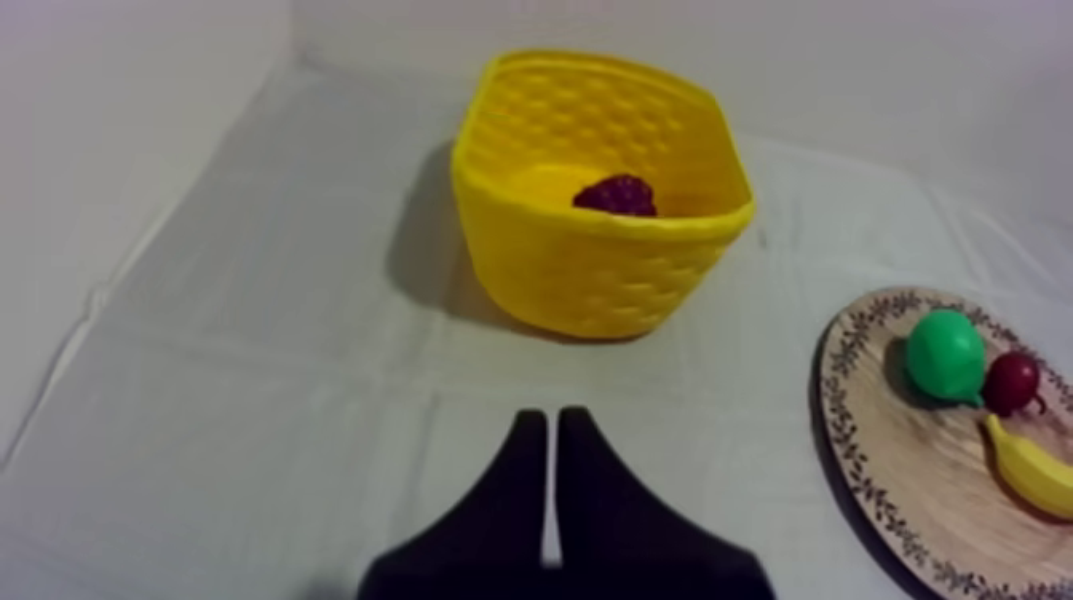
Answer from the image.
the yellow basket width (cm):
17.8
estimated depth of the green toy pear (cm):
38.5
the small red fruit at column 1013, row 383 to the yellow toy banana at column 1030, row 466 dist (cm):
8.1
